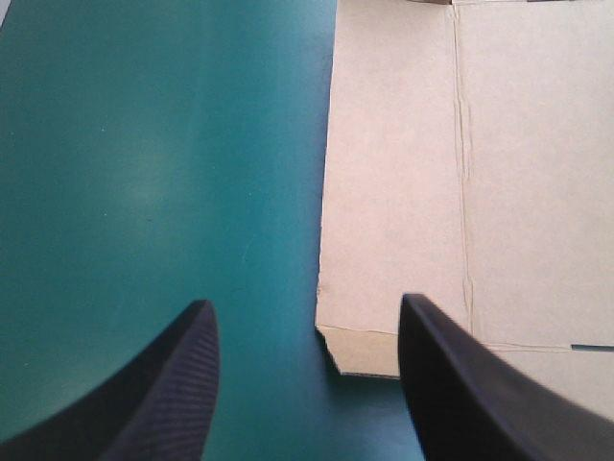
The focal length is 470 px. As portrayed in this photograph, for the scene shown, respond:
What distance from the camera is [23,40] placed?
17.86 inches

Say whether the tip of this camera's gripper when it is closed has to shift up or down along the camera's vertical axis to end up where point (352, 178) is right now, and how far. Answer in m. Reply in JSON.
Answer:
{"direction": "up", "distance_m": 0.054}

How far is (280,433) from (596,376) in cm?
19.2

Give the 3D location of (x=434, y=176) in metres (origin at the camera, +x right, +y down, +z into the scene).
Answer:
(0.098, -0.023, 0.355)

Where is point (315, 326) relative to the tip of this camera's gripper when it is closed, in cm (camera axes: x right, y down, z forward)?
(0.6, 4.7, 19.3)

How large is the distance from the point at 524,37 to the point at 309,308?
0.297 meters

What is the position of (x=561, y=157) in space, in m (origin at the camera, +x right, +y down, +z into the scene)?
(0.191, -0.037, 0.355)

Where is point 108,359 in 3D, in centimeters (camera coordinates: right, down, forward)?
(-12.7, 10.0, 31.4)

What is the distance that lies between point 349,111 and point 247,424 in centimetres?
24.3

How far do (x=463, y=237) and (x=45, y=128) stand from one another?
348 millimetres

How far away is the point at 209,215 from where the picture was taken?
0.355m

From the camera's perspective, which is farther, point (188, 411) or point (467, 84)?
point (467, 84)

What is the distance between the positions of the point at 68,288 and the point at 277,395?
166 millimetres

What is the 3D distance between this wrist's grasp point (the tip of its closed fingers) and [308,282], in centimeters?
20.7

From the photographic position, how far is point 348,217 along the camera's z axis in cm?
34.5

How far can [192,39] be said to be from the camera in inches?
17.20

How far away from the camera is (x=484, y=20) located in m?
0.422

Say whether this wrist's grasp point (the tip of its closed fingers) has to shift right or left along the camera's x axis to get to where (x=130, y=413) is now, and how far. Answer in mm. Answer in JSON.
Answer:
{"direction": "left", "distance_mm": 27}

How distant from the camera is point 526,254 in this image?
0.323 m

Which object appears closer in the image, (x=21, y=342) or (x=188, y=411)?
(x=188, y=411)

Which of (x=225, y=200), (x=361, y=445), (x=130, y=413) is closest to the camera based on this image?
(x=130, y=413)

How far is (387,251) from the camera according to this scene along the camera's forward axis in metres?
0.331

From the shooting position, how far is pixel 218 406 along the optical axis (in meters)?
0.296

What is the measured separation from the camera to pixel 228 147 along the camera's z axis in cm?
38.1

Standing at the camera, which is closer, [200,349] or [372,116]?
[200,349]

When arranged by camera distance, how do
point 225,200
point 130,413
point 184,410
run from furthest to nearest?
point 225,200
point 184,410
point 130,413

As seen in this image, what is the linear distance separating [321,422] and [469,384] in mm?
234
